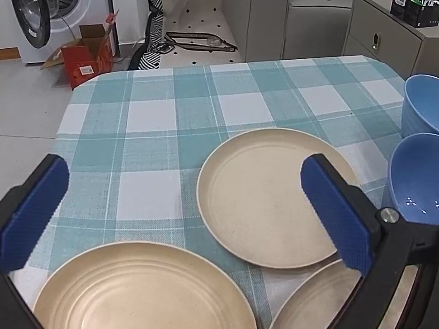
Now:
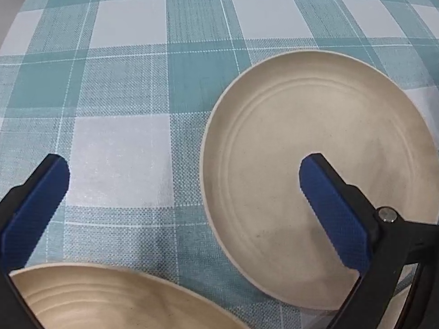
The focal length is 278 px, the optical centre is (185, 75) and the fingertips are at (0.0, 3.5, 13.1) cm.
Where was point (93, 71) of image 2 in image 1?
[130, 146]
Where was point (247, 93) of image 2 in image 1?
[225, 155]
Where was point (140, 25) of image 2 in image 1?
[159, 118]
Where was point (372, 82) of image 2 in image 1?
[311, 145]
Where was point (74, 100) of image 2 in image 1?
[119, 162]
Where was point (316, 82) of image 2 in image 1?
[271, 147]
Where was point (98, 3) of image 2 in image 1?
[129, 102]
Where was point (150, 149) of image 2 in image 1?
[167, 189]
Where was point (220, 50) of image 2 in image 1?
[211, 133]
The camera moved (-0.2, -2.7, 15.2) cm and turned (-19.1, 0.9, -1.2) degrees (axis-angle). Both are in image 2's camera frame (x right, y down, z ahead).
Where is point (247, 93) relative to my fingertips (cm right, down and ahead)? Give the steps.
In image 1: (225, 155)
Lens distortion: too large to triangulate
Depth by eye ≈ 20.5 cm
Right of the camera = (x - centre x) · depth / focal length = (247 - 185) · 20.5 / 278 = 4.6 cm
Down from the camera = (y - centre y) · depth / focal length = (93 - 75) · 20.5 / 278 = 1.3 cm
From the fingertips = (right, down, depth) - fingertips = (4.6, 1.3, 20.5) - (0.0, 3.5, 13.1) = (4.6, -2.2, 7.4) cm
Is that point where the fingertips would close? no
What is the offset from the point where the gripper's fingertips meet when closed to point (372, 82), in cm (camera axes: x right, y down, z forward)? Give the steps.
In image 1: (311, 145)
Lens distortion: too large to triangulate
Depth by eye ≈ 20.5 cm
Right of the camera ≈ 16.5 cm
Down from the camera ≈ 0.6 cm
From the fingertips = (right, down, depth) - fingertips = (16.5, 0.6, 20.5) - (0.0, 3.5, 13.1) = (16.5, -2.9, 7.4) cm
Is that point where the fingertips would close? no
